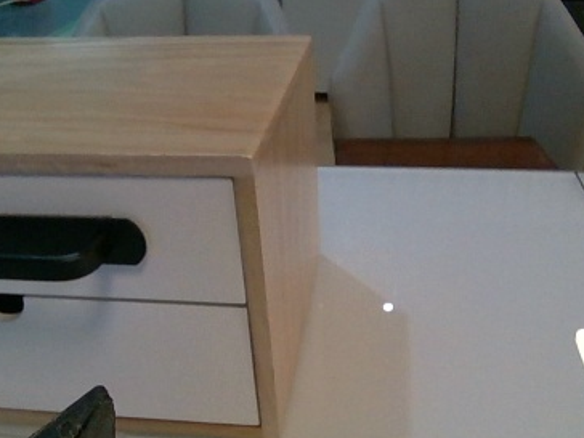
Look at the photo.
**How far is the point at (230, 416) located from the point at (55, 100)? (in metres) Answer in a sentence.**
The actual distance between the point at (230, 416) and the point at (55, 100) is close to 0.235 m.

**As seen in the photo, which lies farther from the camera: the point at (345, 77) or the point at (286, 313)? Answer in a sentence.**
Between the point at (345, 77) and the point at (286, 313), the greater distance from the camera belongs to the point at (345, 77).

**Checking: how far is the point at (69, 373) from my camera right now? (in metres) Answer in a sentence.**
From where the picture was taken, the point at (69, 373) is about 0.416 m away.

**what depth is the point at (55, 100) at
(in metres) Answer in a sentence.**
Seen from the camera, the point at (55, 100) lies at a depth of 0.425 m.

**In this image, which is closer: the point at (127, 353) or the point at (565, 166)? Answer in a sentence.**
Out of the point at (127, 353) and the point at (565, 166), closest to the camera is the point at (127, 353).

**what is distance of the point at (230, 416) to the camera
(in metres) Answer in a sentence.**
The estimated depth of the point at (230, 416) from the camera is 0.419 m.

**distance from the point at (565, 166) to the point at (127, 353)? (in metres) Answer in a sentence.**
Measured point to point, the point at (565, 166) and the point at (127, 353) are 0.941 m apart.

